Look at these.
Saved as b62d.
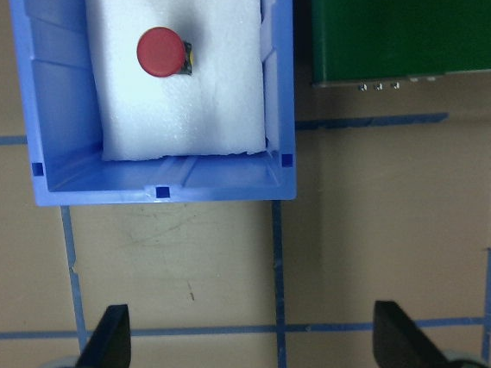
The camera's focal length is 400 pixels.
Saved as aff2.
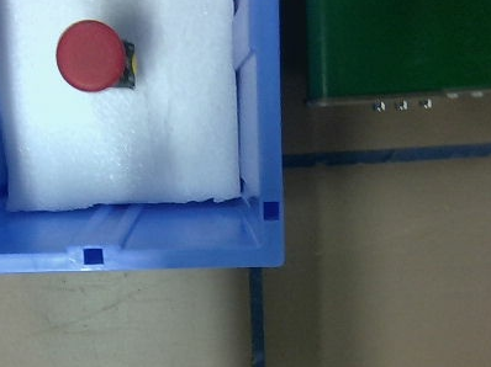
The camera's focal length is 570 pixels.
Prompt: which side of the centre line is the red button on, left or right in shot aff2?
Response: left

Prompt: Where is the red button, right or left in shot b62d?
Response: left

